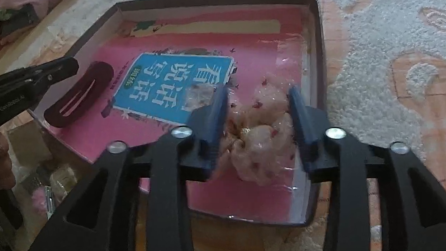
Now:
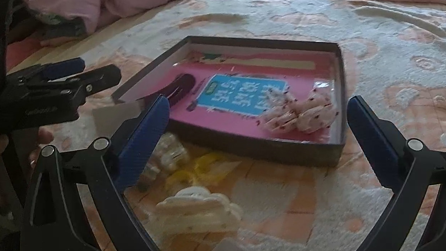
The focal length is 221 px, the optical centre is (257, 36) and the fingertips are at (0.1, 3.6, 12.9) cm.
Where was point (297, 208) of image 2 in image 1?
out of view
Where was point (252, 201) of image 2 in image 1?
out of view
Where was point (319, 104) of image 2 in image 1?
[273, 116]
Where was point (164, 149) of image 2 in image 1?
[62, 189]
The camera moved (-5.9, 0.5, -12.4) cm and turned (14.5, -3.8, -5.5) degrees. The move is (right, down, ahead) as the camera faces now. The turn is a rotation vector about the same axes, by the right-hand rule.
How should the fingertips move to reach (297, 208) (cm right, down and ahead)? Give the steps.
In image 1: out of view, so can't triangulate
Estimated depth ≈ 14.2 cm
Right of the camera ≈ 3.4 cm
Down from the camera ≈ 14.6 cm
From the fingertips = (right, down, depth) - fingertips = (3.4, 14.6, 14.2) - (0.1, 3.6, 12.9) = (3.3, 11.0, 1.3) cm
Between the fingers? no
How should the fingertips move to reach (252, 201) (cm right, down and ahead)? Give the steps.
In image 1: out of view, so can't triangulate
Estimated depth ≈ 15.3 cm
Right of the camera ≈ -0.4 cm
Down from the camera ≈ 14.5 cm
From the fingertips = (right, down, depth) - fingertips = (-0.4, 14.5, 15.3) - (0.1, 3.6, 12.9) = (-0.5, 10.9, 2.4) cm
Between the fingers? no
